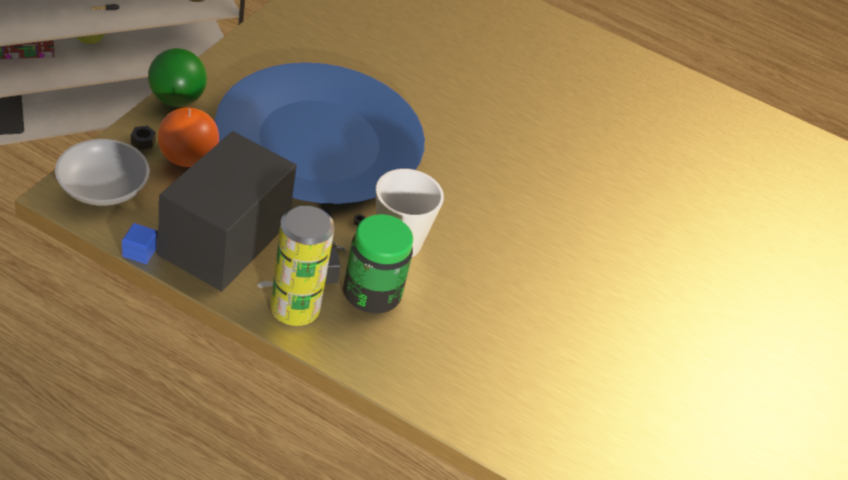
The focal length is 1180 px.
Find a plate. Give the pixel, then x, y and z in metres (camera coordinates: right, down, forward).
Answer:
(325, 127), at (-0.122, -0.139, 1.458)

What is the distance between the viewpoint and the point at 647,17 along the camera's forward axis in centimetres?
332.5

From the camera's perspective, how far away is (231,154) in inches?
49.78

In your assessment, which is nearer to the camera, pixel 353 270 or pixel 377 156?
pixel 353 270

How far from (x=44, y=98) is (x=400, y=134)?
4.803ft

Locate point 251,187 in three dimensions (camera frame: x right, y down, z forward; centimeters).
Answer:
(-18.1, -5.5, 123.5)

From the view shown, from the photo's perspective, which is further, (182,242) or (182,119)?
(182,119)

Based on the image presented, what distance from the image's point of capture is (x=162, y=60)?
1.40 m

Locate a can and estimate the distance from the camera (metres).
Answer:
(301, 265), 1.166 metres

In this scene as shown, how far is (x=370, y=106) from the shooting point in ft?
4.89

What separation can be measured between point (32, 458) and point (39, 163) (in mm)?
742

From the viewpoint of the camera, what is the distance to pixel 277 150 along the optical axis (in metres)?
1.41

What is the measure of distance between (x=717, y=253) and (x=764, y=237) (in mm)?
79

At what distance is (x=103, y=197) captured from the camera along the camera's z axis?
4.302ft

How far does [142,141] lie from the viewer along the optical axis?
1.37m

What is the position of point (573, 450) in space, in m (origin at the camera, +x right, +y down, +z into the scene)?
(0.151, 0.213, 1.192)

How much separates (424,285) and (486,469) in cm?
23.8

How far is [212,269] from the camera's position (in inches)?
48.68

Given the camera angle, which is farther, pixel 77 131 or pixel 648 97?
pixel 77 131
